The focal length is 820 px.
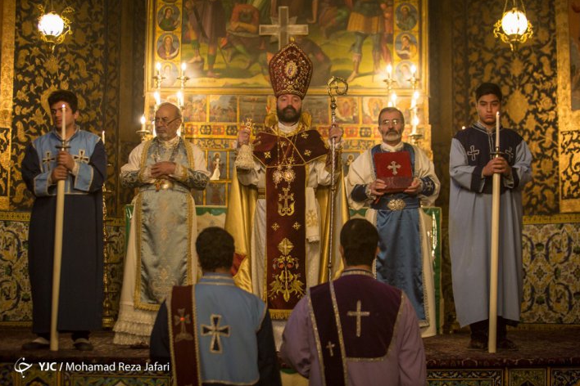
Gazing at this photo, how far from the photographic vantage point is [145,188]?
7.14 m

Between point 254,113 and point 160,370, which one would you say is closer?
point 160,370

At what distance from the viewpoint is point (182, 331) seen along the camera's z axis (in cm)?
429

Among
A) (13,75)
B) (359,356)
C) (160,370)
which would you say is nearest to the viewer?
(359,356)

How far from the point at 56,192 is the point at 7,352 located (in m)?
1.32

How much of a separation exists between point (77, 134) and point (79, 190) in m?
0.49

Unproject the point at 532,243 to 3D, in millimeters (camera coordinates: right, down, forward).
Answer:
(2833, 588, 9564)

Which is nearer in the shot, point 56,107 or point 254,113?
point 56,107

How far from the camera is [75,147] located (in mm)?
6828

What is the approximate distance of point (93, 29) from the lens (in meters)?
10.2

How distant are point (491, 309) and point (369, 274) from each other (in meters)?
2.34

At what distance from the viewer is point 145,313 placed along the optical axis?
692 centimetres

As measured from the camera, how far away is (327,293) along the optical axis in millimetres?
4296

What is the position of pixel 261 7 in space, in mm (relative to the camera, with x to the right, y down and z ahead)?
(-358, -2350, 10394)

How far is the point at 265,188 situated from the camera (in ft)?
23.0

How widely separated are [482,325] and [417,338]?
8.52 ft

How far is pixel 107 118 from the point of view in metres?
10.3

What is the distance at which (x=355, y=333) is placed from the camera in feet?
13.9

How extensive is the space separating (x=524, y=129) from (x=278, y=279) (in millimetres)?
4463

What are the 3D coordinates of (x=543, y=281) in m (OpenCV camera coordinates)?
(2.92, 1.02, 9.45)

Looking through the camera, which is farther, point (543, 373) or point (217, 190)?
point (217, 190)

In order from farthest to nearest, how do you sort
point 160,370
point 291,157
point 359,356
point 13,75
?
point 13,75 > point 291,157 > point 160,370 > point 359,356

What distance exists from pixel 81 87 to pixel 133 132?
3.13ft
